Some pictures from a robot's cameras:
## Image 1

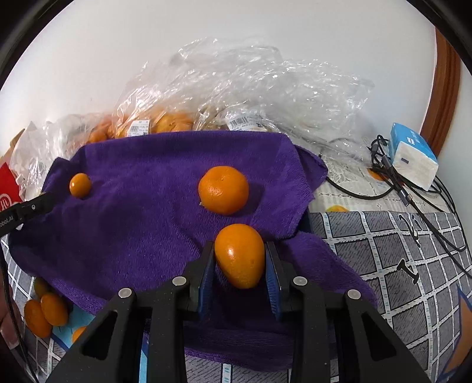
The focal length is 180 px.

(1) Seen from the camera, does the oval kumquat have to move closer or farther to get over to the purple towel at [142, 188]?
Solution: farther
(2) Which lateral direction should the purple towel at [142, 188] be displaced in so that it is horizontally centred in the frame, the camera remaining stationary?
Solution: right
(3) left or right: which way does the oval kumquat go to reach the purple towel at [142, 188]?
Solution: left
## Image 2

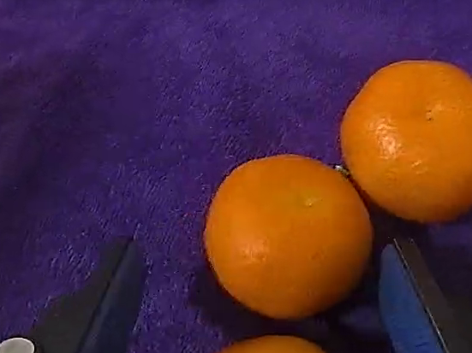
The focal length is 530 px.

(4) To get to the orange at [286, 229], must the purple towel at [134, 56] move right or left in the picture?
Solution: right
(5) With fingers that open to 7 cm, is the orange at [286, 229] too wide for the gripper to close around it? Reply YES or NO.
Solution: NO
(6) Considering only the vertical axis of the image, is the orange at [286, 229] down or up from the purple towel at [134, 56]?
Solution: down
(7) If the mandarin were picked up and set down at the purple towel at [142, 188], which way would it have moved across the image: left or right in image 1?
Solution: left
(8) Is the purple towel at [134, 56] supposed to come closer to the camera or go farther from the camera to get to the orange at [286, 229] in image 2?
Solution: closer
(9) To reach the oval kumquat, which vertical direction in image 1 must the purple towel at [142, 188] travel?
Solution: down
